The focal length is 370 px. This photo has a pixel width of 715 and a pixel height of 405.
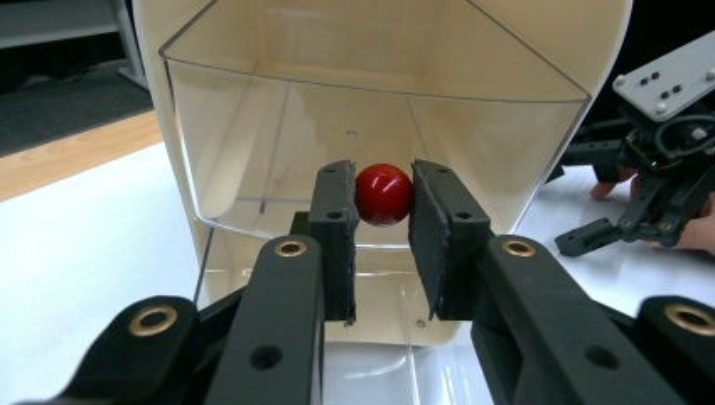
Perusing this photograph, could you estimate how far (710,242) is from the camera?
275mm

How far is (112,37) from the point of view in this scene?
6.165 ft

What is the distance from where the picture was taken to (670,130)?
0.242 metres

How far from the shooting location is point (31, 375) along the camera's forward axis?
0.595ft

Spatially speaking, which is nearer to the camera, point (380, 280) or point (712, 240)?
point (380, 280)

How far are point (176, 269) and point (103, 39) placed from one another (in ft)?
7.163

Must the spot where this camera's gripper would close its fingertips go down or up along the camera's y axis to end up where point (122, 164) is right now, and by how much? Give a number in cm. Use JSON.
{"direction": "up", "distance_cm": 2.9}

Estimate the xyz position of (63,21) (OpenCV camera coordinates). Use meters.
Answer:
(-1.260, -0.778, 1.556)

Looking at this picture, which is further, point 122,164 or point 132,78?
point 132,78

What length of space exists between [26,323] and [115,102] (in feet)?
5.823

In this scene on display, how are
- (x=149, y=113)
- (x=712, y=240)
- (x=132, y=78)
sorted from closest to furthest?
(x=712, y=240) → (x=149, y=113) → (x=132, y=78)

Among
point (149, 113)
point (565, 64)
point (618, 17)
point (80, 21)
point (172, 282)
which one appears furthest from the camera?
point (80, 21)

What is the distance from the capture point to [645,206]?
26.2 centimetres

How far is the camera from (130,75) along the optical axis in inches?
70.43

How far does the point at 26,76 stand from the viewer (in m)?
1.664

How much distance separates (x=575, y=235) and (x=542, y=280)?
0.252 metres

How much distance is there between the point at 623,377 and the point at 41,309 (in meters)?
0.272

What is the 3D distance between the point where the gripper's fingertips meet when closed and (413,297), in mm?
139

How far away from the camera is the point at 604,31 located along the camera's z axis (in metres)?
0.106

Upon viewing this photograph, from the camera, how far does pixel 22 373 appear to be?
0.182 meters

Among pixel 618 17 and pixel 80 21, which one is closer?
pixel 618 17

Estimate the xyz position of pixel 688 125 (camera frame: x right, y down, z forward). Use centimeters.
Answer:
(21.5, -5.0, 23.6)

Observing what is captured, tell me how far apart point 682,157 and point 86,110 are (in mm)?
1929

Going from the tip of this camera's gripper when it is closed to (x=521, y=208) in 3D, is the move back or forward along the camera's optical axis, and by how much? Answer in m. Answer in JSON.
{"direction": "forward", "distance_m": 0.031}

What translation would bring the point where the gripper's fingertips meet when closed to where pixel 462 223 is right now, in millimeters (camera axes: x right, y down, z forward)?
(18, 9, -28)

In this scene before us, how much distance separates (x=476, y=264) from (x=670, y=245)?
0.842 feet

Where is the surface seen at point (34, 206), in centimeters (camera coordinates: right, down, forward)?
(-23.7, 0.3, 26.6)
